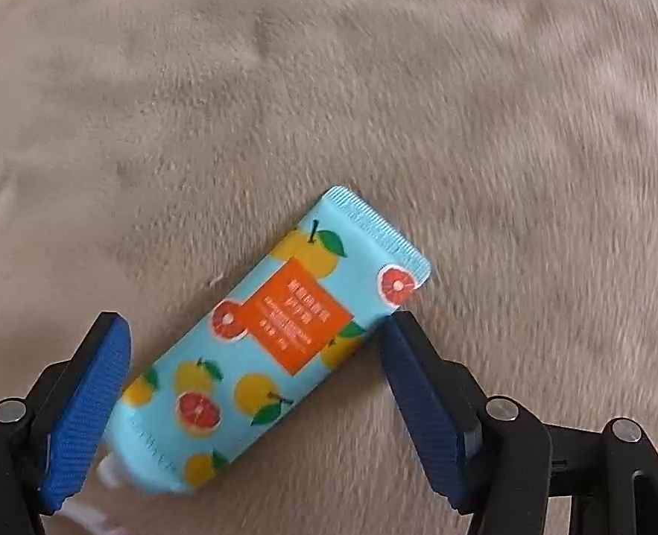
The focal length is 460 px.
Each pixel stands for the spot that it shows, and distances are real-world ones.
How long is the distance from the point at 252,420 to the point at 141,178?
0.089 meters

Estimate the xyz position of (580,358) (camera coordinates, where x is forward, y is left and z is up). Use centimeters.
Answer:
(11.5, -7.1, -2.8)

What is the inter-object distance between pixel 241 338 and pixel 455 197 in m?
0.072

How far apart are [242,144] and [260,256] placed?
39mm

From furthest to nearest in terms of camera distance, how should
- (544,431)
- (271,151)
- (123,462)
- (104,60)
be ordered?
(104,60) → (271,151) → (123,462) → (544,431)

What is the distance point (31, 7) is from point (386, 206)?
0.223m

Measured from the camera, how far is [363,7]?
0.495ft

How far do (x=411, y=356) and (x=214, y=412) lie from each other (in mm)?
53

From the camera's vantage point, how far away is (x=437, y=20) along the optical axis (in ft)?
0.476

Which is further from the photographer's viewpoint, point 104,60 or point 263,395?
point 104,60

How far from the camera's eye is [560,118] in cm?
13.1

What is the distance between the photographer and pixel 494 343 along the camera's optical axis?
0.119m

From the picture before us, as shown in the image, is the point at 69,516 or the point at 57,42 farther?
the point at 57,42

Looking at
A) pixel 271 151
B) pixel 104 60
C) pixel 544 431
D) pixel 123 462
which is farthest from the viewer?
pixel 104 60

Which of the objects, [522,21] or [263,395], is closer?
[263,395]

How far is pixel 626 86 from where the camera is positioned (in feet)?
0.426

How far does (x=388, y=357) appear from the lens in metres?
0.114

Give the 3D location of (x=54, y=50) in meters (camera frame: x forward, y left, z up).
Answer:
(0.170, 0.128, 0.101)

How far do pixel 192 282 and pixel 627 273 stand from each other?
13.2cm

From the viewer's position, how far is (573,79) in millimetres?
132

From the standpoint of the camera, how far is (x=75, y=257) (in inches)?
5.56

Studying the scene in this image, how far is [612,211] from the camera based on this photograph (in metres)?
0.122

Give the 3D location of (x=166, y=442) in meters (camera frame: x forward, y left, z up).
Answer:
(0.113, 0.042, -0.049)
